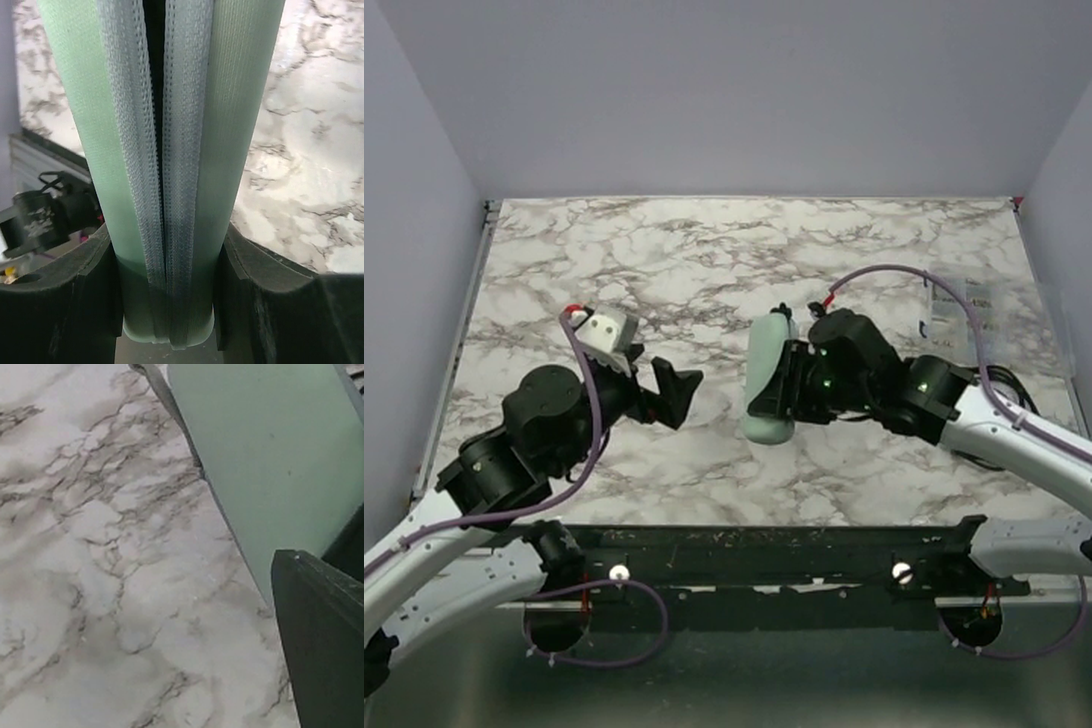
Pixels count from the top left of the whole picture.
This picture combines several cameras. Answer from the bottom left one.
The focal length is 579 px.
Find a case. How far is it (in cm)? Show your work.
Position in the image: (283, 426)
Opposite edges: (206, 478), (360, 394)
Apparent span = sqrt((360 - 206)^2 + (478 - 394)^2) = 175 px
Actual span ≈ 7.7 cm
Depth = focal length * actual span / apparent span = 579 * 7.7 / 175 = 25.5 cm
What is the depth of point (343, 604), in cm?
10.3
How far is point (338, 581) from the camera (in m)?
0.12
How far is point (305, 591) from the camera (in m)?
0.12
